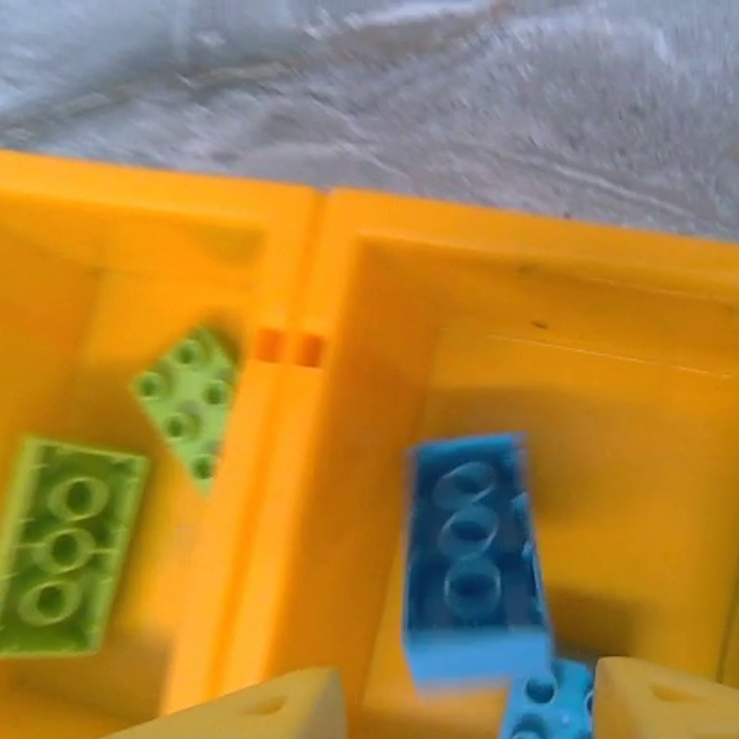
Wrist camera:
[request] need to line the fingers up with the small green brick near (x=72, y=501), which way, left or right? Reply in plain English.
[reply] To line up with the small green brick near (x=72, y=501), the gripper must shift left.
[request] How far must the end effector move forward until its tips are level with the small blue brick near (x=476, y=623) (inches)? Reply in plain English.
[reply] The axial distance from the jaws to the small blue brick near (x=476, y=623) is 2 inches.
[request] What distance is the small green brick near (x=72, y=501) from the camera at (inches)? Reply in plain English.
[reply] The distance between the lens and the small green brick near (x=72, y=501) is 8 inches.
